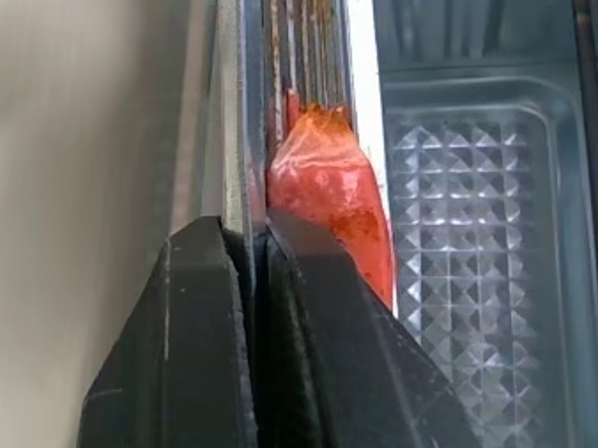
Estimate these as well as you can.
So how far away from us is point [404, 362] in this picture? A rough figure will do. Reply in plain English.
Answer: Point [404, 362] is at a depth of 67 mm.
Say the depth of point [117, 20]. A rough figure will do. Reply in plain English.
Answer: Point [117, 20] lies at roughly 245 mm from the camera.
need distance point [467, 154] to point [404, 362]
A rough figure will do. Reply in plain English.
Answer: The direct distance between point [467, 154] and point [404, 362] works out to 285 mm.
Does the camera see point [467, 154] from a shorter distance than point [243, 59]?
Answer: no
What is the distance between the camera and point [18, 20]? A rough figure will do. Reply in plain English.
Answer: From the viewpoint of this photo, point [18, 20] is 191 mm away.
